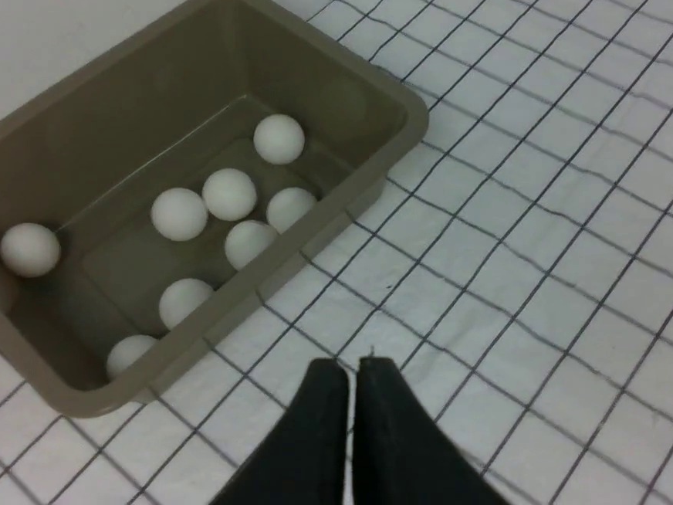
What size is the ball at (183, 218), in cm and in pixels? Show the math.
True size ≈ 4.1 cm
Edges: (159, 194), (199, 234)
Apparent size = √((199 - 159)² + (234 - 194)²) = 57 px
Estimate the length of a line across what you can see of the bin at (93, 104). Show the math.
True size ≈ 20.9 cm
Edges: (75, 72), (271, 294)
Apparent size = √((271 - 75)² + (294 - 72)²) = 296 px
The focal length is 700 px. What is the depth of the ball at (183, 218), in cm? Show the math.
Distance = focal length · true size / apparent size = 700 · 4.1 / 57 = 50.4 cm
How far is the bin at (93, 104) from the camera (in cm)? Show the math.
Distance = focal length · true size / apparent size = 700 · 20.9 / 296 = 49.4 cm
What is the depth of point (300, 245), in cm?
40.9
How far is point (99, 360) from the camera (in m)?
0.482
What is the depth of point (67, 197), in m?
0.524
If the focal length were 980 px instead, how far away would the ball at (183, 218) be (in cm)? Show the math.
Distance = focal length · true size / apparent size = 980 · 4.1 / 57 = 70.5 cm
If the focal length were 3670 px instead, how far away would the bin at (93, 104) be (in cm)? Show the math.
Distance = focal length · true size / apparent size = 3670 · 20.9 / 296 = 259.1 cm
